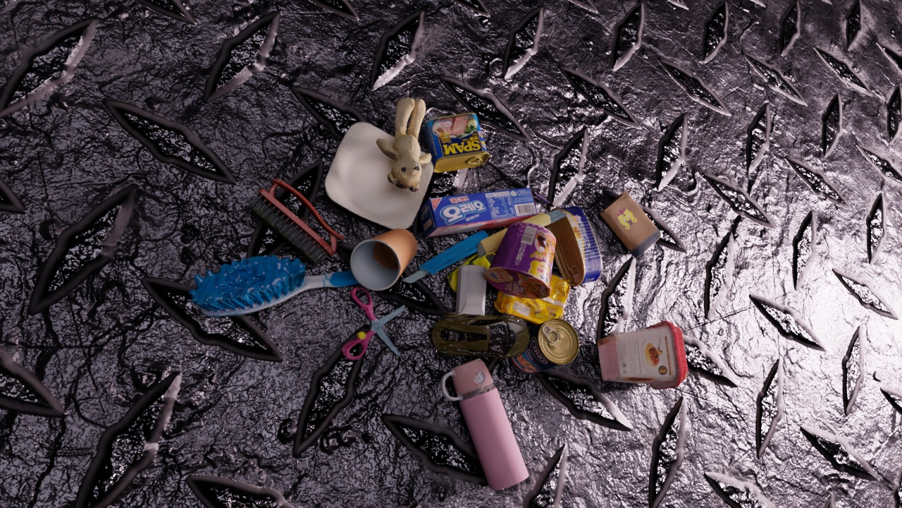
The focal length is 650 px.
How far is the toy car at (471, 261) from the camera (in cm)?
111.2
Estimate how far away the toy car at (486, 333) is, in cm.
104.1
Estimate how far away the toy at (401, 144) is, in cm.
107.2
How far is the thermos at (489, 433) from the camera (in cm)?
102.2
